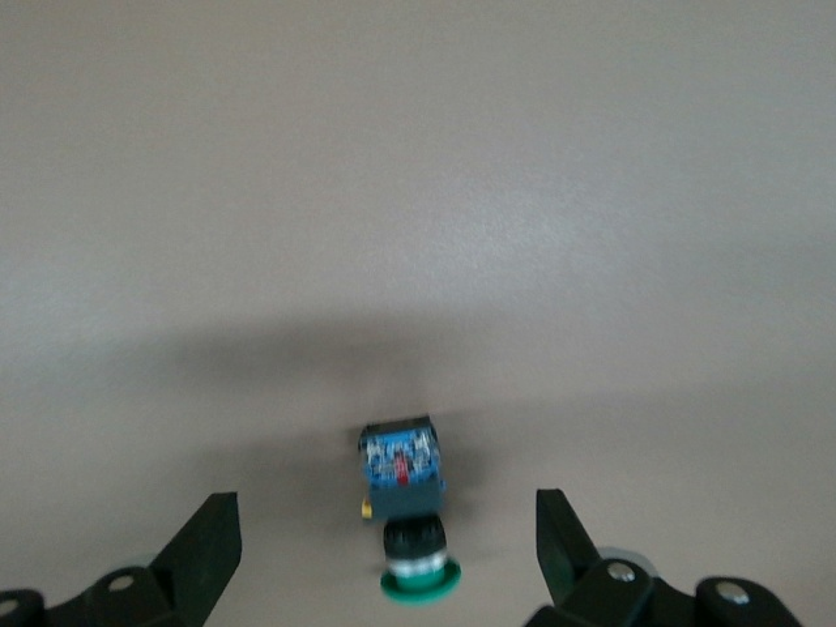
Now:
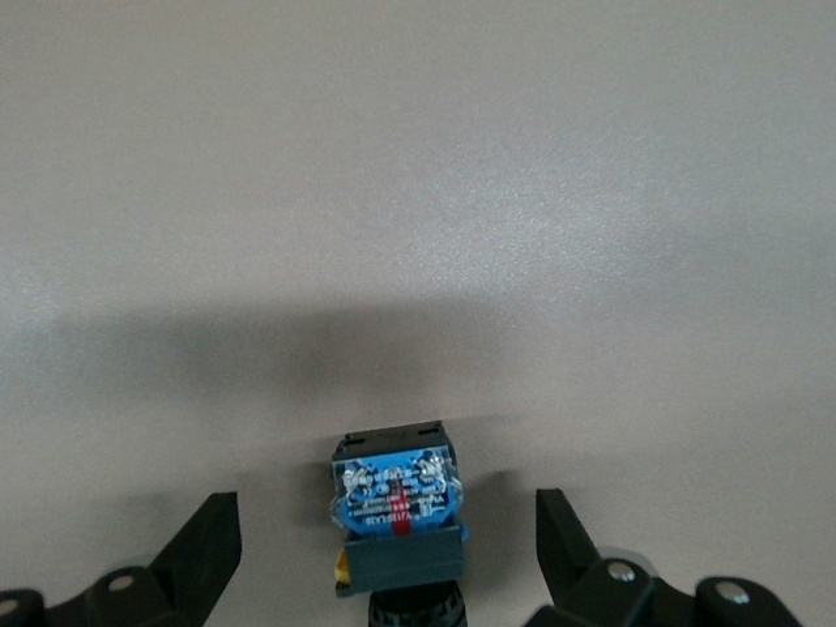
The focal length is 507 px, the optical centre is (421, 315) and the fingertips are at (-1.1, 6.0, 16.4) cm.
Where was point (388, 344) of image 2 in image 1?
[388, 348]
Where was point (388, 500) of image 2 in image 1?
[394, 464]
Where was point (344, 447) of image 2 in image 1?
[366, 430]
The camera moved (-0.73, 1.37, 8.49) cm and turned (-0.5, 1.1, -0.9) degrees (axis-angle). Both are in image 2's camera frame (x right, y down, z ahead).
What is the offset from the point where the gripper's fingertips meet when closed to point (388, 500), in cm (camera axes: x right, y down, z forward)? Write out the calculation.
Same point in image 1: (394, 464)
Lens distortion: small
Without the rotation = (394, 464) rotated by (0.5, -1.1, 0.9) degrees = (382, 459)
Shift in y = 459 - 500 = -41 px
Pixels from centre = 459 - 315 = 144 px
Depth = (focal length * move down - pixels from centre * move ahead) / shift = (507 * 1.37 - 144 * 8.49) / (-41) = (694.59 - 1222.56) / (-41) = -527.97 / (-41) = 12.9 cm
Right of the camera = (x - centre x) * depth / focal length = (388 - 421) * 12.9 / 507 = -0.8 cm
Down from the camera = (y - centre y) * depth / focal length = (500 - 315) * 12.9 / 507 = 4.7 cm
Offset = (right, down, depth) - fingertips = (-0.8, 4.7, 12.9) - (-1.1, 6.0, 16.4) = (0.3, -1.3, -3.5) cm
Between the fingers? maybe
